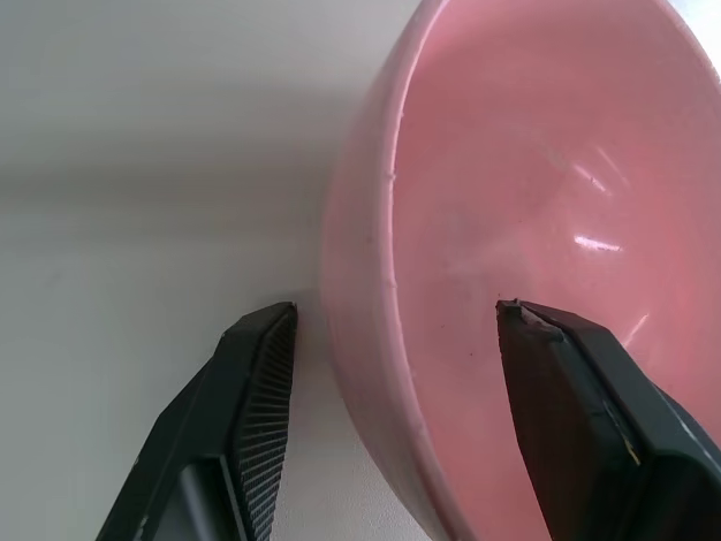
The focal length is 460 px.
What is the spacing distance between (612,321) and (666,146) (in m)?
0.05

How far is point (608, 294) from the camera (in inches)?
5.61

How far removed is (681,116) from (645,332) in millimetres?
64

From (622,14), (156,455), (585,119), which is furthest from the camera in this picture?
(585,119)

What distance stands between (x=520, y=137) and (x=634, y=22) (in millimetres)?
37

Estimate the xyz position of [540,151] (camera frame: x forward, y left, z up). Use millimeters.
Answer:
(132, -52, 35)

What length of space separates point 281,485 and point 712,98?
5.45 inches

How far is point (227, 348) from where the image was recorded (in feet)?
0.25

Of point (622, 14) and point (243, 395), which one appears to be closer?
point (243, 395)

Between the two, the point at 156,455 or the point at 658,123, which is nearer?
the point at 156,455

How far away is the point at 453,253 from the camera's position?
0.412ft

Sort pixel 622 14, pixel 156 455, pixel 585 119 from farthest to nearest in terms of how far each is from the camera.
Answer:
pixel 585 119, pixel 622 14, pixel 156 455

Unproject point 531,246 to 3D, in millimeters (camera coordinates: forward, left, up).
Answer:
(138, -52, 7)

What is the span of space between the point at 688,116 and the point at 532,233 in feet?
0.16

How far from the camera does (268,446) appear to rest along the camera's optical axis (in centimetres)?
7.7

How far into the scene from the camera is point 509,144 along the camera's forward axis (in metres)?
0.13

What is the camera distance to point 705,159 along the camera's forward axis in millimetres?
123

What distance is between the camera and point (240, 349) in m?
0.07

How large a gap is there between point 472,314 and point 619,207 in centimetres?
6.0

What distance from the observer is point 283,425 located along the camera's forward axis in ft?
0.28

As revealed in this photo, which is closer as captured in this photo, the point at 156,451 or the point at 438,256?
the point at 156,451

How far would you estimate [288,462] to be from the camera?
0.285 feet

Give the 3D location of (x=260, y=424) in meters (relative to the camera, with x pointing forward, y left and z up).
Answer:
(0.073, 0.016, -0.025)
